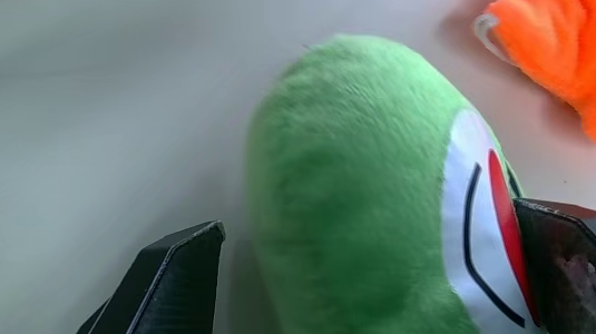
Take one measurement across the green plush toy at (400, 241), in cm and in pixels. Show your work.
Actual size ≈ 5.2 cm
Edges: (265, 277), (512, 212)
Size in the image = √((512 - 265)² + (277 - 212)²) = 255 px
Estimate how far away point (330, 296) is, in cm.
7.6
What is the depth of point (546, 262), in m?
0.085
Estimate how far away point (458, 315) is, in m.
0.071
